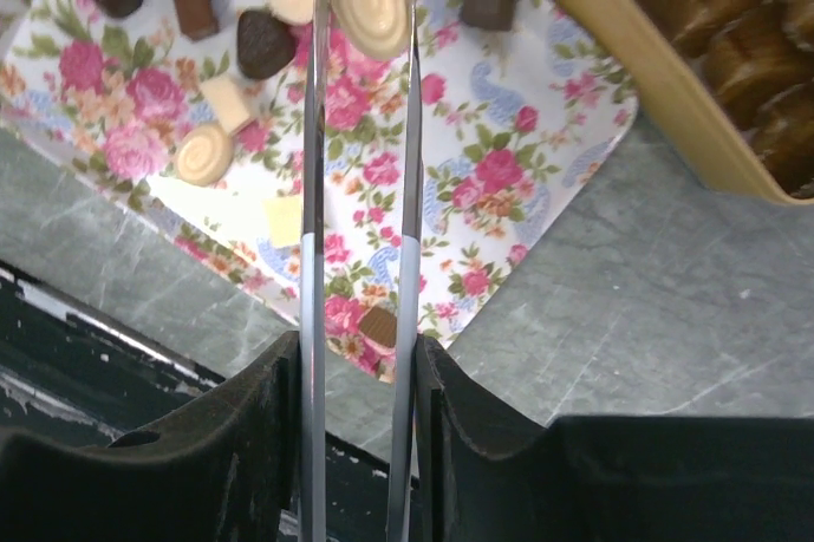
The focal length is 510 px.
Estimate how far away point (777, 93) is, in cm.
23.1
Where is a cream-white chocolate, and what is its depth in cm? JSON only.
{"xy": [375, 24], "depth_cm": 15.8}
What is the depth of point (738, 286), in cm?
30.7
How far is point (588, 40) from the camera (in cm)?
25.8
